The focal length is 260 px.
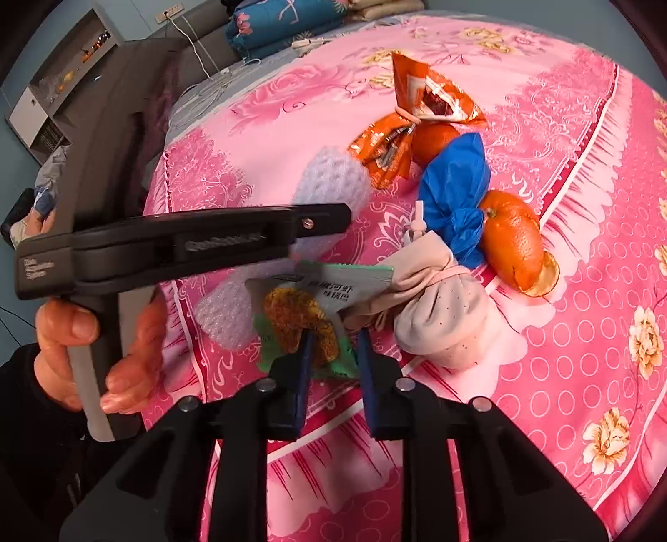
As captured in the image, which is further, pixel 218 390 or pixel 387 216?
pixel 387 216

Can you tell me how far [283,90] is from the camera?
0.45m

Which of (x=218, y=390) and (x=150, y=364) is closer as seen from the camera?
(x=150, y=364)

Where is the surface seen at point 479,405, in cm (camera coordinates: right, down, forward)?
(4.7, 4.4, 6.6)

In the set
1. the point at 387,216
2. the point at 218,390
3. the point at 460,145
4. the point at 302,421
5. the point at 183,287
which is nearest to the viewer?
the point at 302,421

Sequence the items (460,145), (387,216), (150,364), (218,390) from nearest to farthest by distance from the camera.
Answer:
(150,364) < (460,145) < (218,390) < (387,216)

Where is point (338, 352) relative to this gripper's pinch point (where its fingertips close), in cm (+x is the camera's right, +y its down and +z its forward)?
(0.0, 0.4, -0.5)

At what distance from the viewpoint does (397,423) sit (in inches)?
2.62

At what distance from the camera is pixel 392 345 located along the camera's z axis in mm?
139

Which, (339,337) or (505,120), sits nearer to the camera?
(339,337)

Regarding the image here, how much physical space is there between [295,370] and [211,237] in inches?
2.20

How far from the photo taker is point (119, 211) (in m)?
0.06

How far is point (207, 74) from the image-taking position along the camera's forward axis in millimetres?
1121

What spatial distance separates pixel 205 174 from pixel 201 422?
1.229ft

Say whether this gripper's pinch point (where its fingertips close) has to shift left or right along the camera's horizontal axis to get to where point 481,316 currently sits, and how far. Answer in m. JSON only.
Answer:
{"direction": "right", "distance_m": 0.061}

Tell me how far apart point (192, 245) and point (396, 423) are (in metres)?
0.08

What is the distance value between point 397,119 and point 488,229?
103 mm

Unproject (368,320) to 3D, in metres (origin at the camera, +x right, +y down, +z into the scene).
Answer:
(0.018, 0.027, 0.139)

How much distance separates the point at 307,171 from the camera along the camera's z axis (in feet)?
0.49

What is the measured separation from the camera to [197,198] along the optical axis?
302 mm

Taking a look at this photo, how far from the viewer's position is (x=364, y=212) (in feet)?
0.64

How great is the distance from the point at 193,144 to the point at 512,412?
65.8 cm

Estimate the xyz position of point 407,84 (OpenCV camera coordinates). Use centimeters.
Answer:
(5.3, -13.7, 14.6)

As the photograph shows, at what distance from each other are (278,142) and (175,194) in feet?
0.64

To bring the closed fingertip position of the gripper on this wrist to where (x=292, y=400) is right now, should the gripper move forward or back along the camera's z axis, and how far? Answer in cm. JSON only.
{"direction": "back", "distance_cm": 5.4}

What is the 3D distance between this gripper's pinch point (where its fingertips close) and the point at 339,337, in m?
0.008

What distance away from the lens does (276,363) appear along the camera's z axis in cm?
9.3
